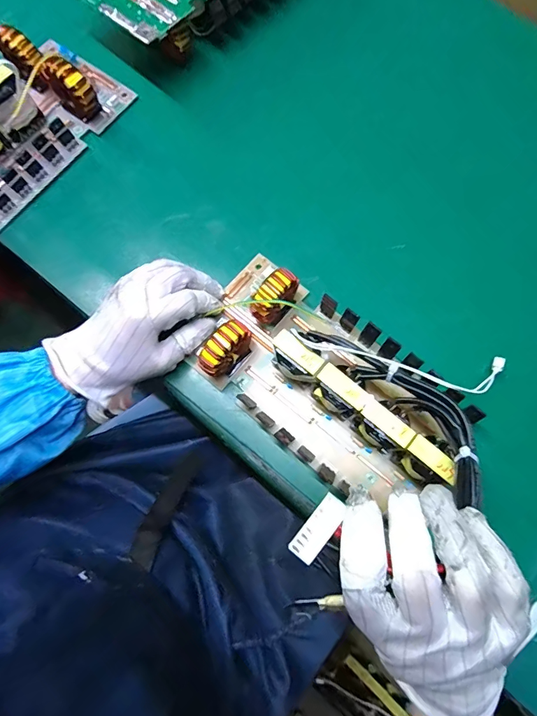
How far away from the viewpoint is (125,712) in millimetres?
215

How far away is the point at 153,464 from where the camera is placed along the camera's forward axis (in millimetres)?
477

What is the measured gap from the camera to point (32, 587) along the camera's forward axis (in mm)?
250

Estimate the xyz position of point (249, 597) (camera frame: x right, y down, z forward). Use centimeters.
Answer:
(-1.8, 24.6, 42.1)

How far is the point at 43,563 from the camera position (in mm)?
284

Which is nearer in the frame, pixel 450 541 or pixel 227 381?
pixel 450 541

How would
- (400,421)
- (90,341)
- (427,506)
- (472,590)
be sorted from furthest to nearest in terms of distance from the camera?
(90,341), (400,421), (427,506), (472,590)

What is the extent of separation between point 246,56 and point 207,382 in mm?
382

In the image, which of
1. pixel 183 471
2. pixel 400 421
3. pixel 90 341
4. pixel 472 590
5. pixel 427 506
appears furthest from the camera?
pixel 183 471

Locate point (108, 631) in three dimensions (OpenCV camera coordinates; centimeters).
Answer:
(-9.1, 16.0, 24.8)

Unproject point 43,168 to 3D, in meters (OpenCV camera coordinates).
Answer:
(-0.229, -0.194, 0.450)

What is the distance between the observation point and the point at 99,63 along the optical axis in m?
0.51

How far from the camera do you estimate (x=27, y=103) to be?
43.9cm

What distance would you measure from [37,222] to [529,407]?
0.53 meters

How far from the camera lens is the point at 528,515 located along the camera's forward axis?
34.7 cm

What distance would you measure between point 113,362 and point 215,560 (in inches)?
9.19

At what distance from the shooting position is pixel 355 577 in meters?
0.20

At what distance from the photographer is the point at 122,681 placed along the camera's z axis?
0.23 meters

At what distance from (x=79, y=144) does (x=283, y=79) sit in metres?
0.24

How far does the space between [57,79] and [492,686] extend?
618 millimetres

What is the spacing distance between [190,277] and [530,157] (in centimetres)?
44.7

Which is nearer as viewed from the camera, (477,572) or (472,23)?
(477,572)

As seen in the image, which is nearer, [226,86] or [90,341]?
[90,341]
